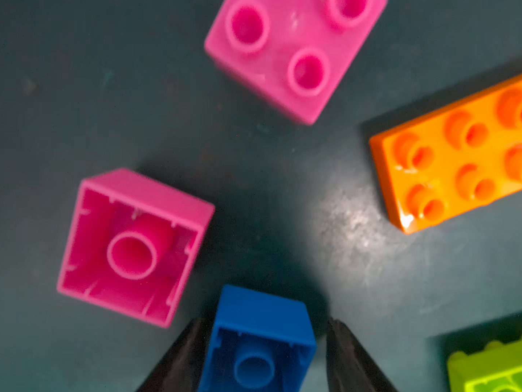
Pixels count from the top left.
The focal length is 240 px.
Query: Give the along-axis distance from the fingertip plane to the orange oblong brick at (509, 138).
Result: 0.012 metres
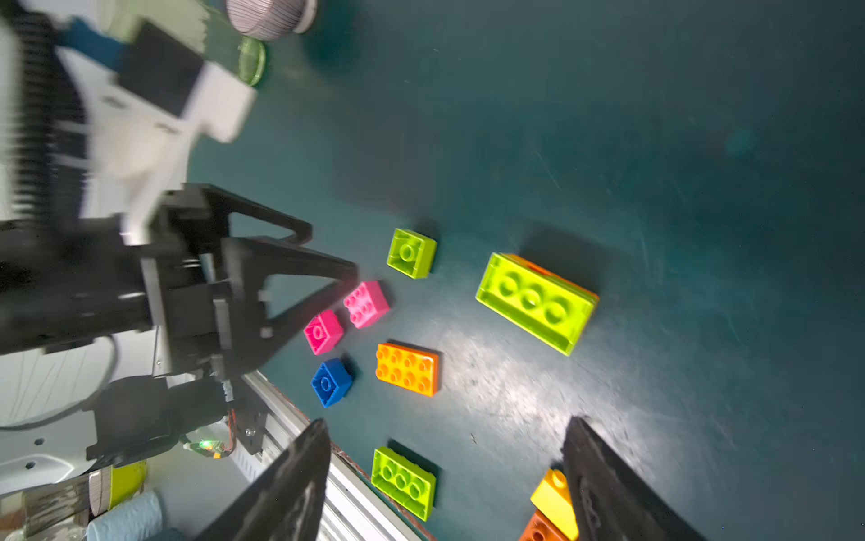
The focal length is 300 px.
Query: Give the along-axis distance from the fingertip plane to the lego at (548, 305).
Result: 0.094 metres
